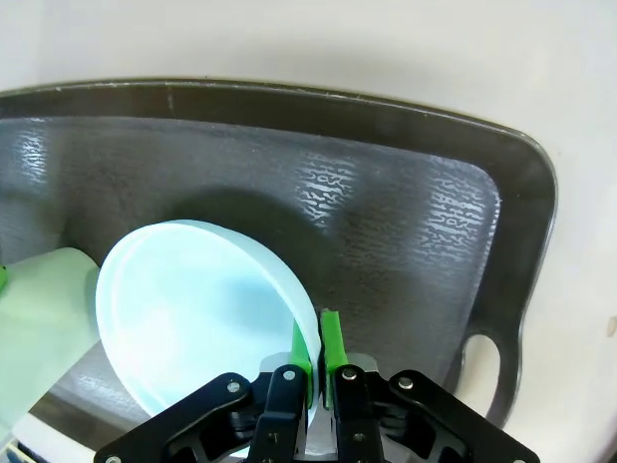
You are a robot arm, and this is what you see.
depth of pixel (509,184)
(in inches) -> 5.9 inches
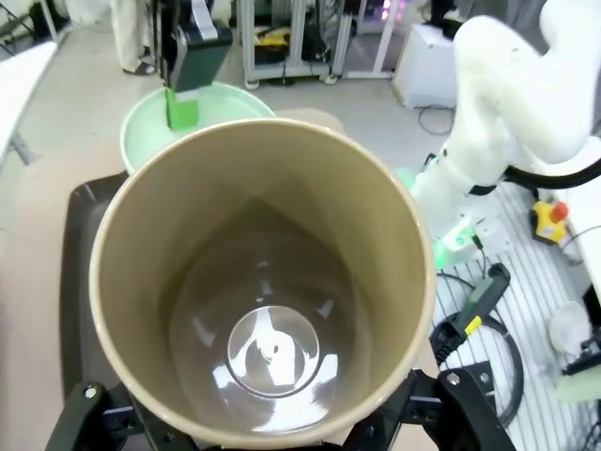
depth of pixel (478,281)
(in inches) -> 23.6 inches
